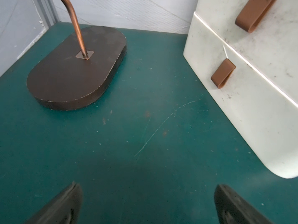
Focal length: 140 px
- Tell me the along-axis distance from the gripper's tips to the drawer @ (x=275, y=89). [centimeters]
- 7.5 cm along the approach axis.
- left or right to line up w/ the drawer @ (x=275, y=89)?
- For the drawer @ (x=275, y=89), it's right.
